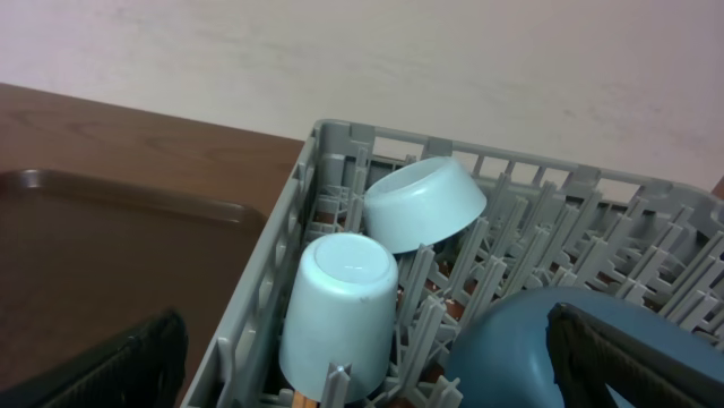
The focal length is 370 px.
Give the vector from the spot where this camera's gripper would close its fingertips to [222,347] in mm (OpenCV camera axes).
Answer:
(-61, 30, 68)

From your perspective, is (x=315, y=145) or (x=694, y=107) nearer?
(x=315, y=145)

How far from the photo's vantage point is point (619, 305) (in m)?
0.223

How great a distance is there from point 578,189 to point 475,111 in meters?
0.193

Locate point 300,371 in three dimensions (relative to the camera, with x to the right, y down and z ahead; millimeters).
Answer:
(-35, 101, 218)

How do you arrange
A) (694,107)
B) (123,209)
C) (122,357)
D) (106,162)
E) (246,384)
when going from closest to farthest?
(122,357) < (246,384) < (123,209) < (106,162) < (694,107)

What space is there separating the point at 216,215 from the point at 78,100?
41.9 cm

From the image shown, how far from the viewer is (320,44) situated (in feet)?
1.778

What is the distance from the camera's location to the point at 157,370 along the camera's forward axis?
83 mm

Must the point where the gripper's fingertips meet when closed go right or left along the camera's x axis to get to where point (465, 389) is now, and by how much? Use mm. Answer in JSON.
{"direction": "right", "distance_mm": 60}

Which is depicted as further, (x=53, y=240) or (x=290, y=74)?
(x=290, y=74)

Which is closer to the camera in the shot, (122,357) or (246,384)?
(122,357)

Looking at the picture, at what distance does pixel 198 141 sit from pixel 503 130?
0.470 metres

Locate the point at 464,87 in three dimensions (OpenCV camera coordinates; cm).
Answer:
(15.9, -17.2, 55.1)

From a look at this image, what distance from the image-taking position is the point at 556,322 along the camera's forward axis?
0.300 ft

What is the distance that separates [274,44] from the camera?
1.795 ft

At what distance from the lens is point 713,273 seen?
383 millimetres

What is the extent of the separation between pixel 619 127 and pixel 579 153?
0.211 feet

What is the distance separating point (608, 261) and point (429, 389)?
297mm

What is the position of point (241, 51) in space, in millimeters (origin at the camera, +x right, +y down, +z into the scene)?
(-178, -229, 557)

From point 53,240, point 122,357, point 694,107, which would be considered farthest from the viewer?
point 694,107

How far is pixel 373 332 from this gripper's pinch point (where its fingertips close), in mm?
119

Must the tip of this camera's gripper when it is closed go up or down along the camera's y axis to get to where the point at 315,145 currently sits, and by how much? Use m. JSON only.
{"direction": "up", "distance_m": 0.092}

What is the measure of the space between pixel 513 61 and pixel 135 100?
602mm

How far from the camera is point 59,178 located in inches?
15.22

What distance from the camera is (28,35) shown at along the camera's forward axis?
0.574m

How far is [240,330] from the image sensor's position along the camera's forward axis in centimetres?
17.6
